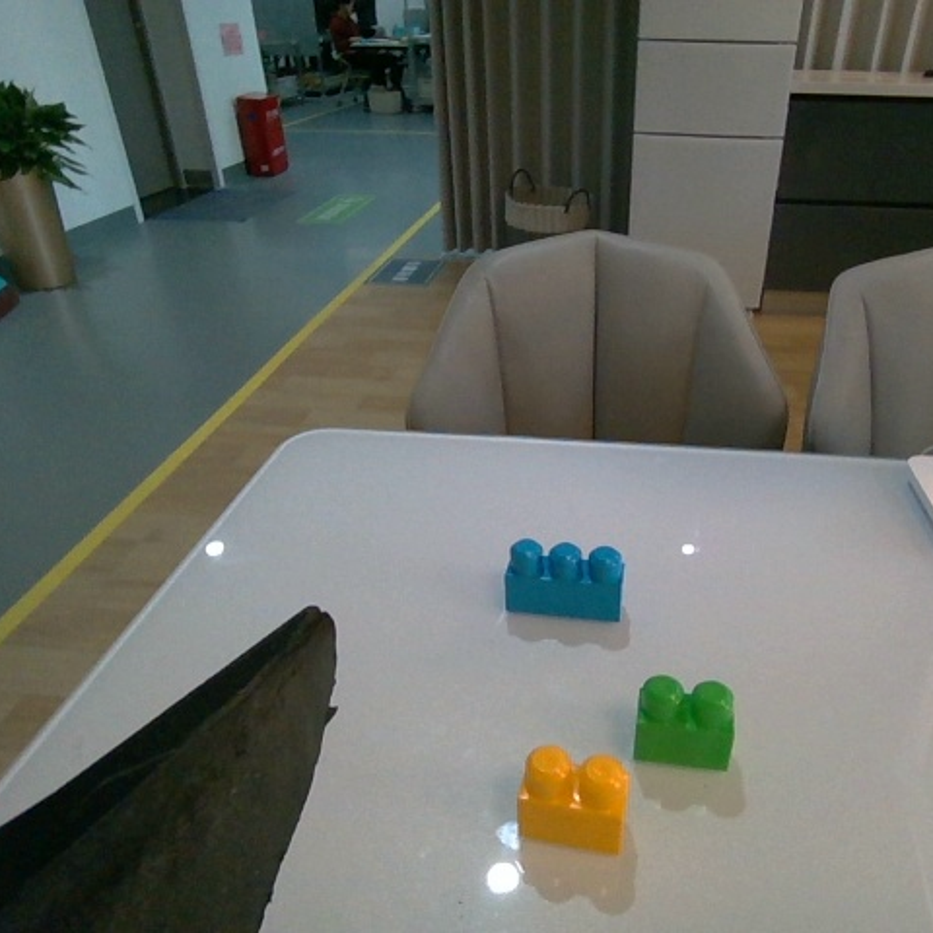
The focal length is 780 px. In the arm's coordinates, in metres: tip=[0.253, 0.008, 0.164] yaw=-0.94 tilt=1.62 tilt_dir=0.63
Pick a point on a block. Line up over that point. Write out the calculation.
Block: pixel (572, 805)
Going straight down, the gripper lands: below the picture
Error right in the picture ~ -0.004 m
Error up in the picture ~ 0.231 m
Picture right, in the arm's axes = (cos(yaw), sin(yaw)) = (cos(-0.94), sin(-0.94)) = (0.590, -0.808)
Picture up, in the arm's axes = (-sin(yaw), cos(yaw)) = (0.808, 0.590)
Move = error right * picture right + error up * picture up = -0.004 * (0.590, -0.808) + 0.231 * (0.808, 0.590) = (0.184, 0.140) m
Target = tip + move = (0.253, 0.008) + (0.184, 0.140) = (0.437, 0.148) m
Distance to move = sqrt(0.184**2 + 0.140**2) = 0.231 m
Lined up already (within 0.02 m)? 0.231 >= 0.02, so no
